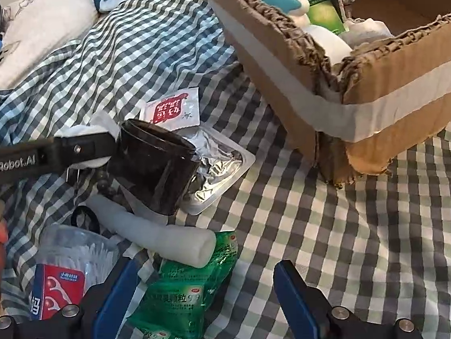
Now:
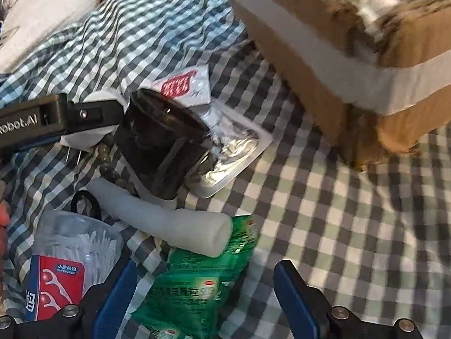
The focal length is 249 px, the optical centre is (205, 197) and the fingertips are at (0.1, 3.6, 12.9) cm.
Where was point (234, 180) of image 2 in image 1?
[220, 198]
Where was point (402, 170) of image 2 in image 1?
[379, 186]
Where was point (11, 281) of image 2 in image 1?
[12, 289]
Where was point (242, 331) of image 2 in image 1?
[224, 334]
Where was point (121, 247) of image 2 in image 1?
[117, 258]
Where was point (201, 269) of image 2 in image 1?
[188, 278]
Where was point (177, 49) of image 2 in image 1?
[170, 71]
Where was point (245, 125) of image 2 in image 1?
[231, 147]
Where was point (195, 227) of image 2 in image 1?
[184, 241]
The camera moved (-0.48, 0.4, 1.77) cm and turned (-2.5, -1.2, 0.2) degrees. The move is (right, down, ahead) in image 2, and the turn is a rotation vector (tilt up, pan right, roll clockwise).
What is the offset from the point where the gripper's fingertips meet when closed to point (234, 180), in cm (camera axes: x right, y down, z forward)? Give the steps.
Match in image 1: (220, 198)
Lens distortion: small
Corrected for the turn = (220, 198) rotated by (2.5, 1.2, -0.2) degrees = (225, 187)
Parallax in x = 225 - 234 = -9 px, too small to triangulate
Estimated depth ≈ 16.8 cm
Right of the camera = (x - centre x) × depth / focal length = (234 - 205) × 16.8 / 249 = 2.0 cm
Down from the camera = (y - centre y) × depth / focal length = (180 - 197) × 16.8 / 249 = -1.1 cm
From the fingertips = (right, down, depth) - fingertips = (2.0, -1.1, 16.8) - (0.1, 3.6, 12.9) = (1.9, -4.7, 3.9) cm
Would closing now pinch that exact spot? no
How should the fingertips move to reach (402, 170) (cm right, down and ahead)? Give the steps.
Match in image 1: (379, 186)
Lens distortion: too large to triangulate
Estimated depth ≈ 13.8 cm
Right of the camera ≈ 14.4 cm
Down from the camera ≈ -2.0 cm
From the fingertips = (right, down, depth) - fingertips = (14.4, -2.0, 13.8) - (0.1, 3.6, 12.9) = (14.3, -5.6, 0.9) cm
Would closing now pinch that exact spot? no
